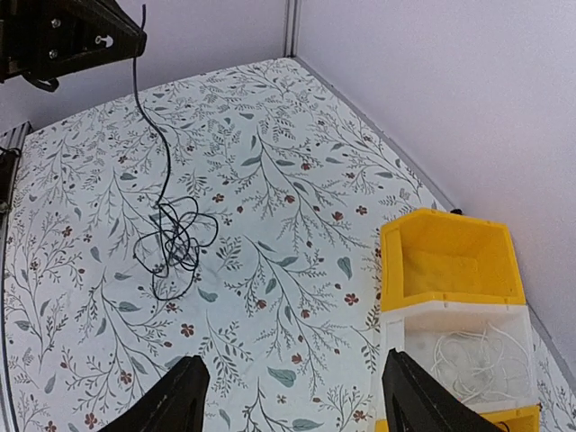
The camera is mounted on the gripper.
- Laying a cloth over one half of the frame, left or right, which half leaves the yellow bin at (x=446, y=256) covered?
- Right
- Would rotating the camera to the left push the yellow bin at (x=446, y=256) further from the centre of view?
- Yes
